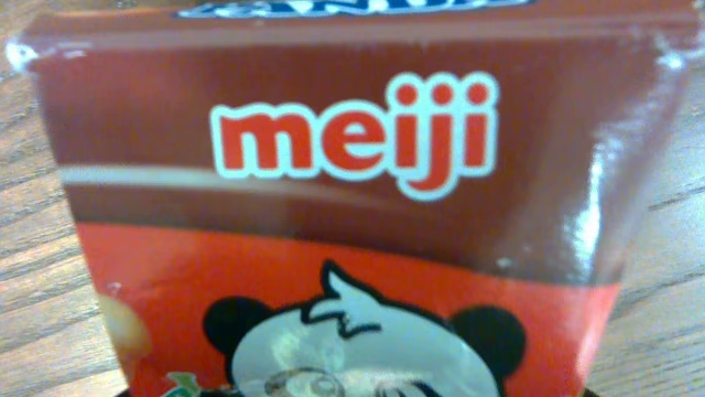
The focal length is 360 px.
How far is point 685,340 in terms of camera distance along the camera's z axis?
10.3 centimetres

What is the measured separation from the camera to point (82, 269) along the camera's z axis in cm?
9.0

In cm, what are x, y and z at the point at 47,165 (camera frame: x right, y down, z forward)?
(-6.8, -0.7, 8.0)

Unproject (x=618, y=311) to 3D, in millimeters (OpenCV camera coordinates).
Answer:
(75, 32, 98)

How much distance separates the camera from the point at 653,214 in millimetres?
88

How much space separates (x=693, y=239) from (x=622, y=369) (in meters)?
0.044

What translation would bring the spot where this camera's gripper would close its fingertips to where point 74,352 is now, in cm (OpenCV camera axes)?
(-7.7, 0.9, 0.5)

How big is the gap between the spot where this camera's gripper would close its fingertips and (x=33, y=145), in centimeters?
8.5

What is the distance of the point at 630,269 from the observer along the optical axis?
9.3cm

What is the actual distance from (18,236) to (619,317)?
159mm

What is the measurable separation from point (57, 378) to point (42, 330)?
0.018 m

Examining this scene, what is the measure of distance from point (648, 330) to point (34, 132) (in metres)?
0.164

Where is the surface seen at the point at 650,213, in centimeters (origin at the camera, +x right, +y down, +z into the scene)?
(7.5, 0.4, 8.8)

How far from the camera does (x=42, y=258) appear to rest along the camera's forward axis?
0.089m

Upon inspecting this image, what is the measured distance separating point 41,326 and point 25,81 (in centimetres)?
6.6

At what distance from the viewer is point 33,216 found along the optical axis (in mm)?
84

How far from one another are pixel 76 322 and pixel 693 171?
16.1 centimetres

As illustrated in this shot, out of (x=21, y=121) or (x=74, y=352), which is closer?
(x=21, y=121)

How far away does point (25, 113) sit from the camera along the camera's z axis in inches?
2.98

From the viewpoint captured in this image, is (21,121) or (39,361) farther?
(39,361)

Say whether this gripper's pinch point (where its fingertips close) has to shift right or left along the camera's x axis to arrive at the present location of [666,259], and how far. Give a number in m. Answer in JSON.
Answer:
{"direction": "right", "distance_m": 0.083}

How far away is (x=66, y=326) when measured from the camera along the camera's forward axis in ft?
0.316

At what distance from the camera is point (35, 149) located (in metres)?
0.079
